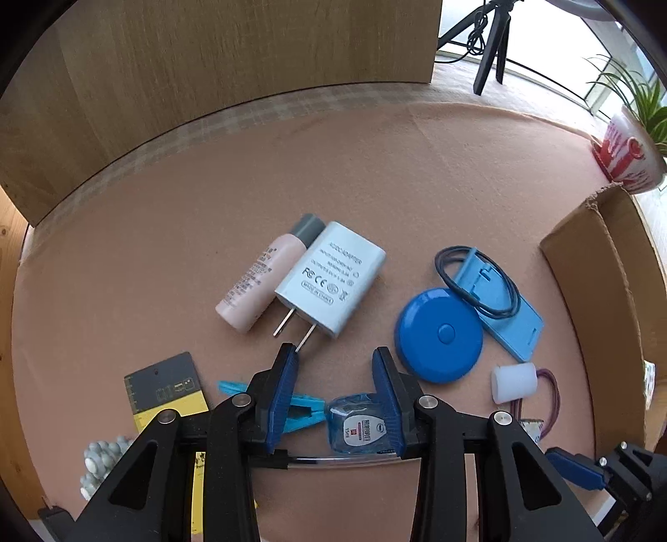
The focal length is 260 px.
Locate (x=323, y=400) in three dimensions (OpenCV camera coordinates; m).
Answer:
(-0.005, 0.054, 0.112)

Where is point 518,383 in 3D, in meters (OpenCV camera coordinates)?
(0.105, 0.056, 0.112)

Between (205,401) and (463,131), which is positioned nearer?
(205,401)

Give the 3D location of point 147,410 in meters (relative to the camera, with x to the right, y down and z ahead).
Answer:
(-0.099, 0.066, 0.098)

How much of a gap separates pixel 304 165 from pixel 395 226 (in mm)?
75

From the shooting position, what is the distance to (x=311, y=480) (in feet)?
0.34

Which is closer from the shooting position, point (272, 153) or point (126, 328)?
point (126, 328)

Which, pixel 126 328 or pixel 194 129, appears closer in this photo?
pixel 126 328

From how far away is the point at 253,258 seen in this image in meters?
0.14

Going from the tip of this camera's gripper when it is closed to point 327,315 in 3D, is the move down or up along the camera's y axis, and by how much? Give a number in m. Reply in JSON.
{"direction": "up", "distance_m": 0.022}

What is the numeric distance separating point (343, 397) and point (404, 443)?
2.14 inches

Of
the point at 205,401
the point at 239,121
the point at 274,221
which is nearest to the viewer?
the point at 205,401

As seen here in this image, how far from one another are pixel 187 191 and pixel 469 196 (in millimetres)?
204

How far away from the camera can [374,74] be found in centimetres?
20.5

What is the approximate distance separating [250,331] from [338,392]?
54mm

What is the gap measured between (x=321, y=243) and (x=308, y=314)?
0.113 ft

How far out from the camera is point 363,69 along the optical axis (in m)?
0.20

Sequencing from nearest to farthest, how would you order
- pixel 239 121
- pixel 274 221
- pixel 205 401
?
pixel 205 401 < pixel 274 221 < pixel 239 121

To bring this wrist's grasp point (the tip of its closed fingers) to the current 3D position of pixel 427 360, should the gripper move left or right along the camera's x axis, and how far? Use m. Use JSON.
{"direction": "right", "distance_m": 0.045}

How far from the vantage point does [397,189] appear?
0.16 metres

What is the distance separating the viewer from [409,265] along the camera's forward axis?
14.3 centimetres

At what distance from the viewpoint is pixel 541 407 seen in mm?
116

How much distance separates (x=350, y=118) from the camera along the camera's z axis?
184 mm

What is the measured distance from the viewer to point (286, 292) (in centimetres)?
11.1

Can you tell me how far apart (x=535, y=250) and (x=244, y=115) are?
0.27 metres

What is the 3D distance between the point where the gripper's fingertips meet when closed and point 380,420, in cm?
4.3

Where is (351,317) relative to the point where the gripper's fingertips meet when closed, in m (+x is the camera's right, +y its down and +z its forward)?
(0.009, -0.018, 0.001)
